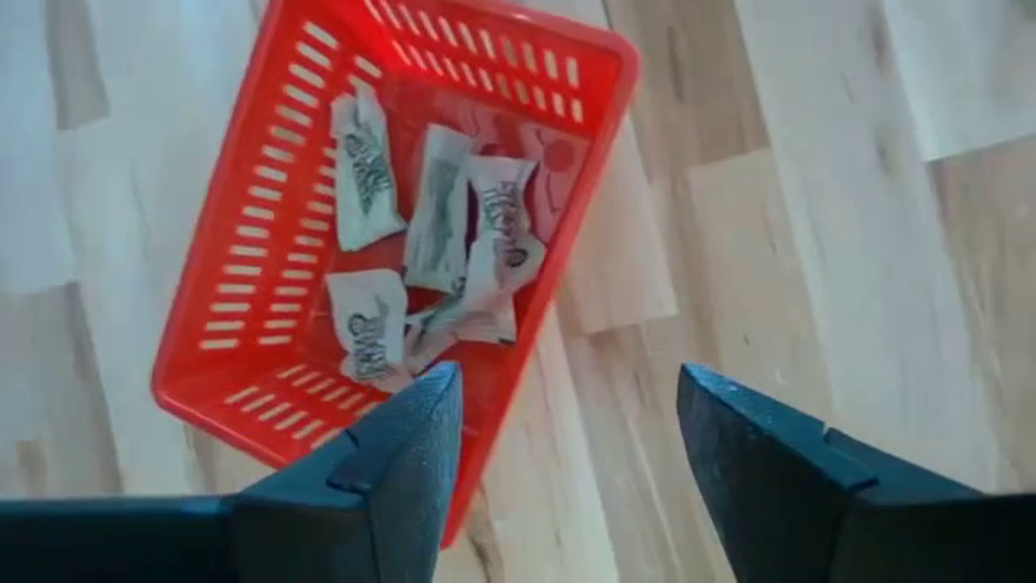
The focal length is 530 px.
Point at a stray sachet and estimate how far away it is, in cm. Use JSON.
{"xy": [368, 219], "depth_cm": 20.8}
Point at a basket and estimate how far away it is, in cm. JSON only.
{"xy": [488, 67], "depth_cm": 17.7}
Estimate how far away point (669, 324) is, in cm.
19.4
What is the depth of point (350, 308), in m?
0.211
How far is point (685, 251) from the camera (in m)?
0.192
